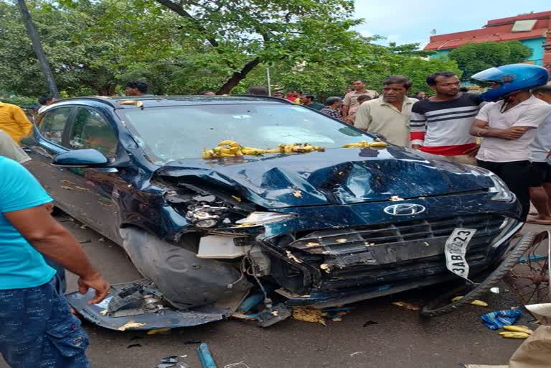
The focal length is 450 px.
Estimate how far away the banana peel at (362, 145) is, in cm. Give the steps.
Opposite edges: (344, 144), (387, 144)
True size ≈ 33.4 cm
Size in pixels = 387 - 344 = 43 px
Depth = focal length · true size / size in pixels = 450 · 33.4 / 43 = 349.5 cm
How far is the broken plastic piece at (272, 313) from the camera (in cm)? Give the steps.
Opposite edges: (257, 324), (291, 309)
True size ≈ 21.9 cm
Size in pixels = √((291 - 257)² + (324 - 309)²) = 37 px
Depth = focal length · true size / size in pixels = 450 · 21.9 / 37 = 266.4 cm
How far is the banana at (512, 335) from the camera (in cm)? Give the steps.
Opposite edges: (498, 334), (529, 335)
True size ≈ 17.8 cm
Size in pixels = √((529 - 498)² + (335 - 334)²) = 31 px
Depth = focal length · true size / size in pixels = 450 · 17.8 / 31 = 258.4 cm
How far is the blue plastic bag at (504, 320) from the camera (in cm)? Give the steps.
Opposite edges: (482, 323), (523, 313)
True size ≈ 25.6 cm
Size in pixels = √((523 - 482)² + (323 - 313)²) = 42 px
Depth = focal length · true size / size in pixels = 450 · 25.6 / 42 = 274.3 cm
